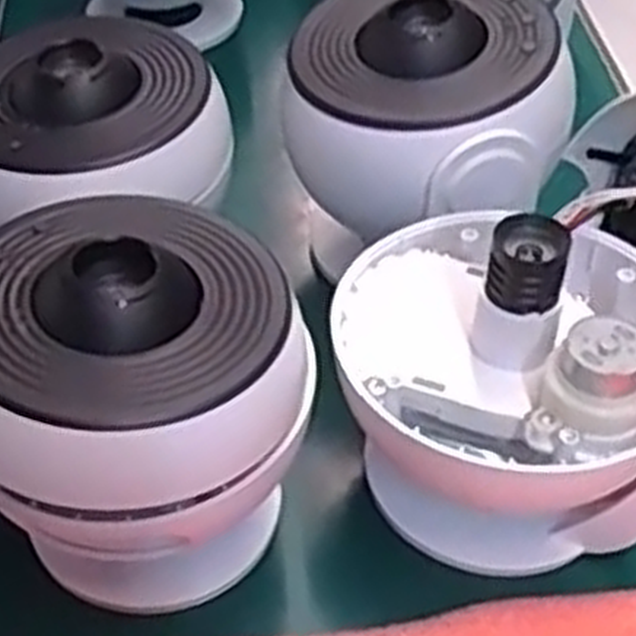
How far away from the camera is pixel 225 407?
297mm

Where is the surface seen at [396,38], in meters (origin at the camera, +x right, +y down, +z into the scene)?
(0.030, -0.108, 0.423)

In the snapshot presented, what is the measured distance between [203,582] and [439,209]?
6.36 inches

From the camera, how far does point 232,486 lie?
31.4 centimetres

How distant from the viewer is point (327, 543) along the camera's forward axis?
1.305ft

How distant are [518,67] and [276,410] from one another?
179 mm

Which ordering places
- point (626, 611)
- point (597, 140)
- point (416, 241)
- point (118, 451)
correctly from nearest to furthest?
point (118, 451), point (626, 611), point (416, 241), point (597, 140)

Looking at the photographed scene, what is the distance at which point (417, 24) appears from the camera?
423mm

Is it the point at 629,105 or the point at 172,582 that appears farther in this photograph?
the point at 629,105

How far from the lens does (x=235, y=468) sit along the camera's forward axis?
309 mm

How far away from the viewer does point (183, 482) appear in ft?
0.99

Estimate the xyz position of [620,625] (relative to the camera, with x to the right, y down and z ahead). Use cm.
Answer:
(9.8, 10.0, 36.0)

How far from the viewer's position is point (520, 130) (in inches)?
15.93

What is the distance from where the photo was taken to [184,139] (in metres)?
0.40

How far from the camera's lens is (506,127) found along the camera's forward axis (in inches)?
15.82

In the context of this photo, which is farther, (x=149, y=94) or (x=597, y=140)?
(x=597, y=140)

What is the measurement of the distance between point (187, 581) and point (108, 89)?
0.594 feet

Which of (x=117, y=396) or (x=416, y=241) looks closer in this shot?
(x=117, y=396)

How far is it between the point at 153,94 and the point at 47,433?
165mm

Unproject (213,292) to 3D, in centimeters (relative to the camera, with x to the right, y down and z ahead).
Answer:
(-3.1, -0.8, 32.4)

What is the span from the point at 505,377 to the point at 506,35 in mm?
143

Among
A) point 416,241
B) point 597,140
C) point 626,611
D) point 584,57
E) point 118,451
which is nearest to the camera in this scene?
point 118,451

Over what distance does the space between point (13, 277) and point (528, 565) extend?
20.4 centimetres
